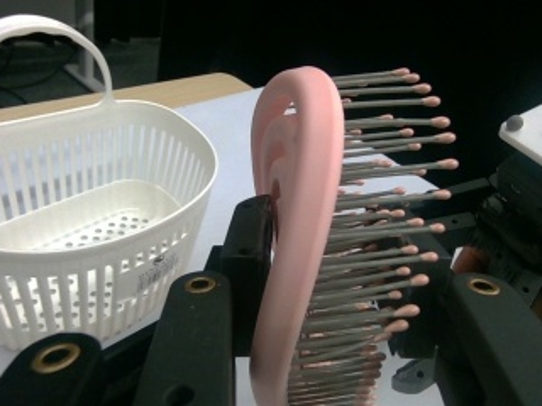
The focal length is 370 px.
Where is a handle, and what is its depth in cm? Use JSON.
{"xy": [21, 24], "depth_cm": 18.2}
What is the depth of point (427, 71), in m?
1.169
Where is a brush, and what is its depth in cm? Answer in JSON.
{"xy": [324, 134], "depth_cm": 6.5}
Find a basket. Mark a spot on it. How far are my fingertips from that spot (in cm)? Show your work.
Where the fingertips would meet: pixel (317, 227), depth ≈ 11.4 cm
Basket: pixel (68, 190), depth ≈ 26.3 cm
Forward = object depth - fingertip depth = 26.3 - 11.4 = 14.9 cm
Right of the fingertips ≈ -16.6 cm
Down from the fingertips ≈ -1.7 cm
Straight-line distance = √(forward² + right² + down²) = √(14.9² + (-16.6)² + (-1.7)²) = 22.4 cm
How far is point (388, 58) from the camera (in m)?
1.216
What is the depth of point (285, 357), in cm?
6.9
